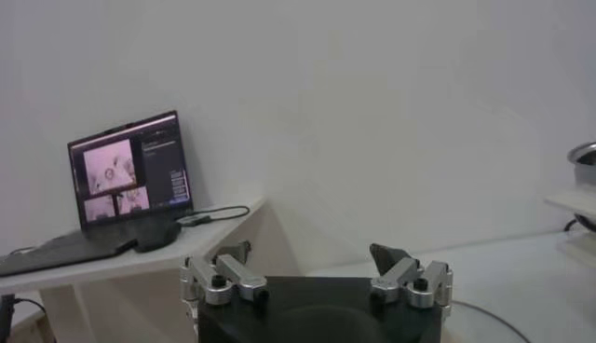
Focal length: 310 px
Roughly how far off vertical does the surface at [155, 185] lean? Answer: 13°
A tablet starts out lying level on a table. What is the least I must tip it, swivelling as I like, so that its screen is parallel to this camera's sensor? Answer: 82°
